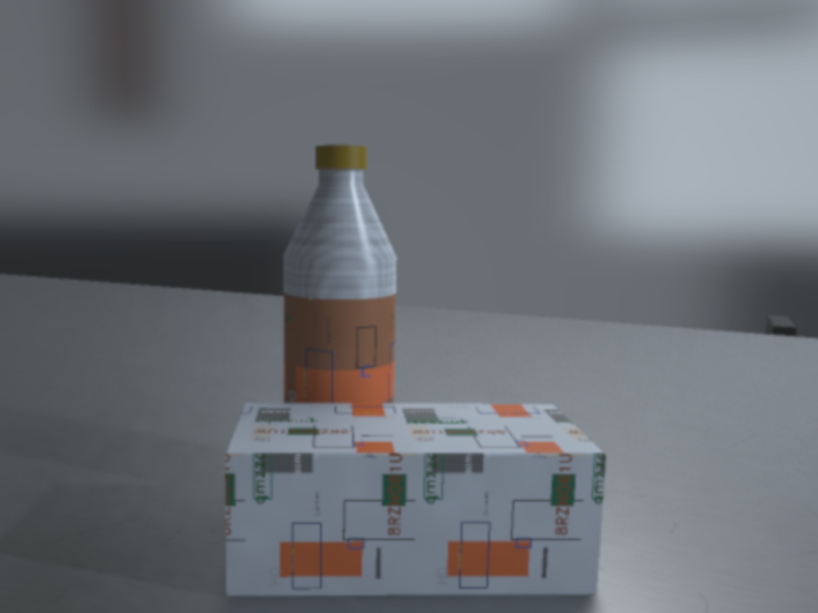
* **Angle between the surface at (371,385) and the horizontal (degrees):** 90
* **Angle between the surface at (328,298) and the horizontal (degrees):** 89
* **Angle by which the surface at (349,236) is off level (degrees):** 64
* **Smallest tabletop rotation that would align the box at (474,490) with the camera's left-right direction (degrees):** 6
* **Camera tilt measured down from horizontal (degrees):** 9
